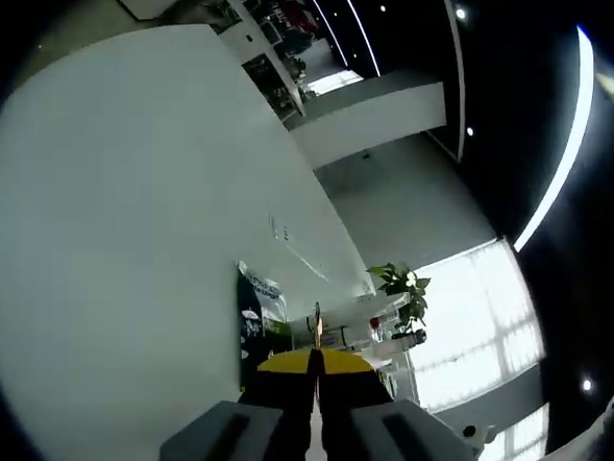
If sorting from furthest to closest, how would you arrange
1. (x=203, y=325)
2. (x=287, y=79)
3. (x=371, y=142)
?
(x=371, y=142) > (x=287, y=79) > (x=203, y=325)

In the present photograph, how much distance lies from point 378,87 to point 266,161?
8.452 feet

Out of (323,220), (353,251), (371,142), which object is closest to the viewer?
(323,220)

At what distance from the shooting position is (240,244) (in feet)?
0.926

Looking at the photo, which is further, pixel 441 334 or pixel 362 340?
pixel 441 334

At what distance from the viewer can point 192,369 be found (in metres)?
0.137

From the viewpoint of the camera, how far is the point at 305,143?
2554 millimetres

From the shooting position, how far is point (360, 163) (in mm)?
3420

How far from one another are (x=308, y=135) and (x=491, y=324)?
3100 mm

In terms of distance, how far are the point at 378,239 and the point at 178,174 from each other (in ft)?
8.866

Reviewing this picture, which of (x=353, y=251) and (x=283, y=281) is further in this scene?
(x=353, y=251)

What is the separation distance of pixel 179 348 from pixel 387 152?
3.744 metres

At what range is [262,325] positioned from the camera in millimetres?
244

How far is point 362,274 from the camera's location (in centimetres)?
136.5

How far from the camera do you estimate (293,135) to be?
2455 millimetres

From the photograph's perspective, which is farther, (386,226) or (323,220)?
(386,226)

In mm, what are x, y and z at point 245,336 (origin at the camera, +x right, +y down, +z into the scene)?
(-67, 112, 210)

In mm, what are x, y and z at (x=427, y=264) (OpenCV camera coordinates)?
(1426, 380, 2302)

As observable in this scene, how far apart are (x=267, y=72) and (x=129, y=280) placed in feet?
10.384

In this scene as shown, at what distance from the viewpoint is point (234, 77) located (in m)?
0.485

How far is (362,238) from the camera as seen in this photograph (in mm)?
2793

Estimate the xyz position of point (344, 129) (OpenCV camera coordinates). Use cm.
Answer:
(44.2, -122.0, 244.2)

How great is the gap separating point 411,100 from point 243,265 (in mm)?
2795
